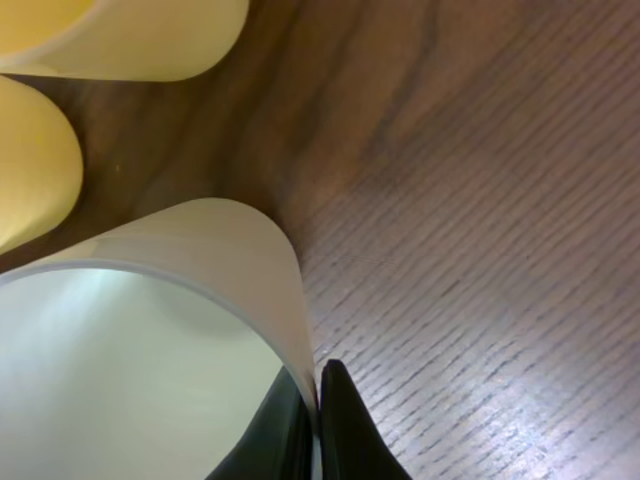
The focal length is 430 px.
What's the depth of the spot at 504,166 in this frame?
Approximately 142mm

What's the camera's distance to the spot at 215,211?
Approximately 136mm

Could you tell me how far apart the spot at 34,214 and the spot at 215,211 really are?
Approximately 57mm

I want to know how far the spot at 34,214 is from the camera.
Approximately 133mm

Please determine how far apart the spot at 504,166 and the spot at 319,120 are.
Approximately 63mm

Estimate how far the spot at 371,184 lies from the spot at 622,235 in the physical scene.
Approximately 84mm

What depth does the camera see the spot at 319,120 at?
Approximately 145mm

